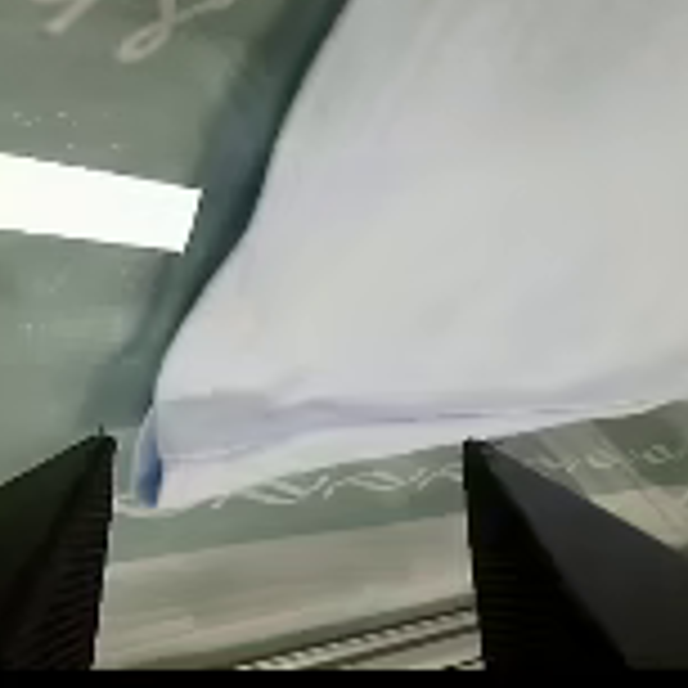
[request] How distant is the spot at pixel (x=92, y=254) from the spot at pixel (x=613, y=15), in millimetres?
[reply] 103 millimetres.
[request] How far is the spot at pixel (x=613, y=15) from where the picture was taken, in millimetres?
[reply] 196 millimetres.
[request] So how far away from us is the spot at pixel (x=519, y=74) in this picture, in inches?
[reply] 7.6 inches.
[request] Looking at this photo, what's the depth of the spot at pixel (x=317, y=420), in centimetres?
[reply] 23.4 centimetres.
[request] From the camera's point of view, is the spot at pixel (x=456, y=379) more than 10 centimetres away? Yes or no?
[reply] Yes.
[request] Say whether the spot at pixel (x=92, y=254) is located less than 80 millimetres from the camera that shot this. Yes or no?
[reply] No.
